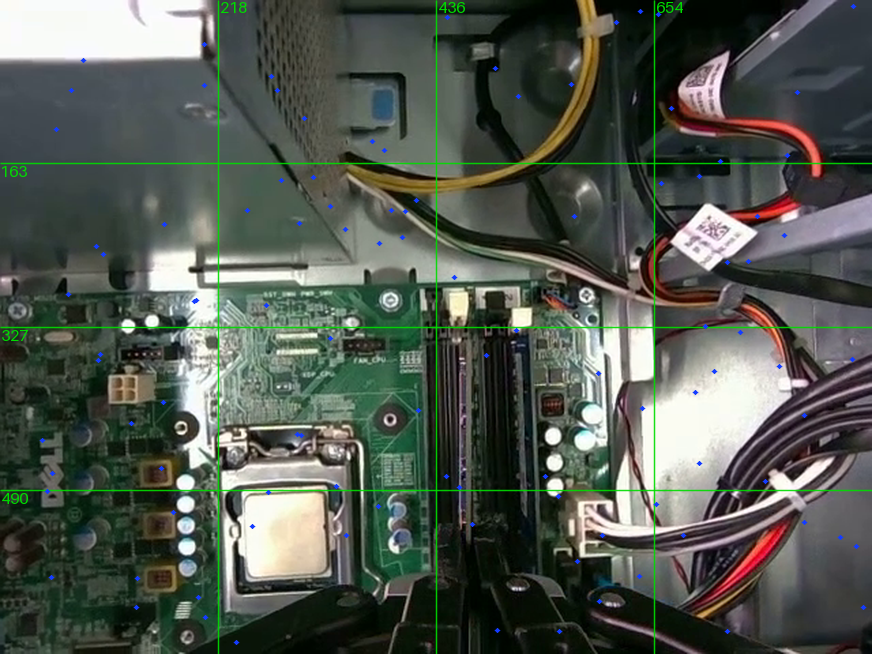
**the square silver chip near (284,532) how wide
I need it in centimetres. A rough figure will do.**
3

